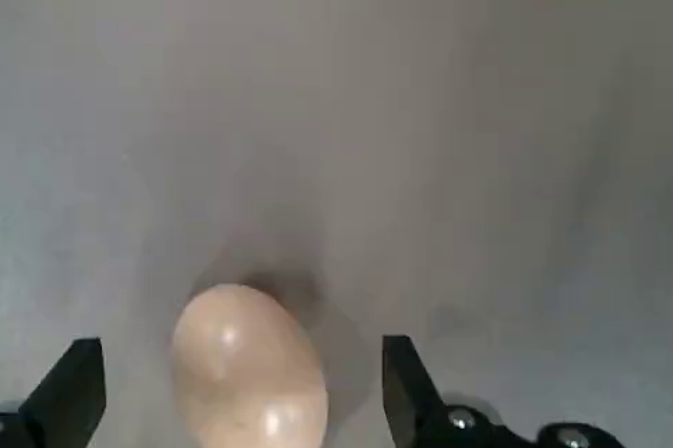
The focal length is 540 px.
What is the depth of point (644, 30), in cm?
18.5
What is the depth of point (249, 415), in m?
0.14
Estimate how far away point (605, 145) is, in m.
0.18
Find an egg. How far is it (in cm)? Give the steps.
Location: (247, 383)
Endpoints: (185, 420), (315, 350)
Size in pixels = sqrt((315 - 185)^2 + (420 - 350)^2) = 148 px
Physical size ≈ 4.2 cm
Depth = focal length * physical size / size in pixels = 540 * 4.2 / 148 = 15.3 cm
